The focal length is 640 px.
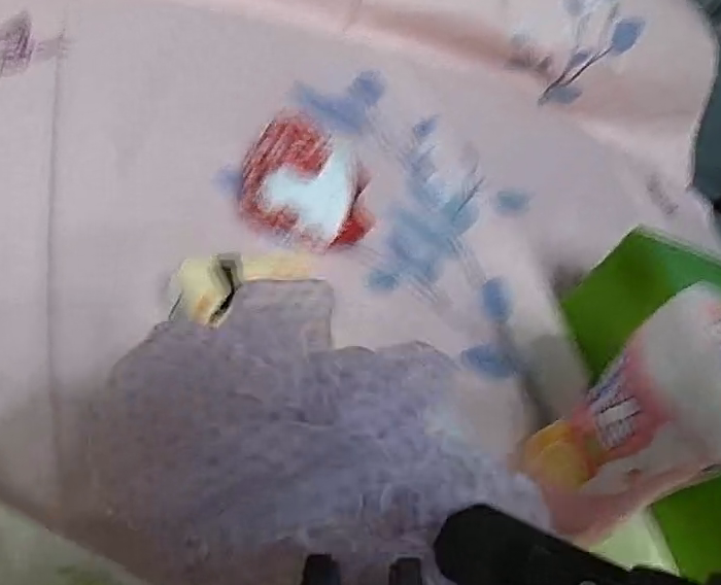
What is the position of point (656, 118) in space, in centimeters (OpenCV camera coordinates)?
(34.6, -22.1, 67.9)

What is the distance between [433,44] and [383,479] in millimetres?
497

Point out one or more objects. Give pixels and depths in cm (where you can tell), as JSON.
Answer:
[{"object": "purple mesh bath pouf", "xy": [273, 446]}, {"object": "red-white packet", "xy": [309, 188], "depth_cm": 26.7}]

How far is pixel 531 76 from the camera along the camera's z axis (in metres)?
0.593

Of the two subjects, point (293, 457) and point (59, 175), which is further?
point (59, 175)

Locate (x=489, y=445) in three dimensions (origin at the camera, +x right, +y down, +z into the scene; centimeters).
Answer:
(5.4, 6.3, 25.3)

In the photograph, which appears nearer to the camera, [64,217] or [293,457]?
[293,457]

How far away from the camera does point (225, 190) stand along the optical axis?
0.285 meters

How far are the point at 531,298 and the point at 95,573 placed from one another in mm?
265

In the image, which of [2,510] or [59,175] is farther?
[59,175]

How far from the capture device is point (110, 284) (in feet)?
0.722

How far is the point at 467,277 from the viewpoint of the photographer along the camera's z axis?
0.326m

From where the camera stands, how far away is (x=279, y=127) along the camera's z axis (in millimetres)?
288

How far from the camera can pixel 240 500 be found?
0.414ft

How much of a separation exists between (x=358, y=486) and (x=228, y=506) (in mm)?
29

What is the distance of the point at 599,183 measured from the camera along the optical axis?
523mm

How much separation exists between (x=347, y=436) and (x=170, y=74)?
27.4 centimetres

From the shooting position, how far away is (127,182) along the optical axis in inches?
10.23
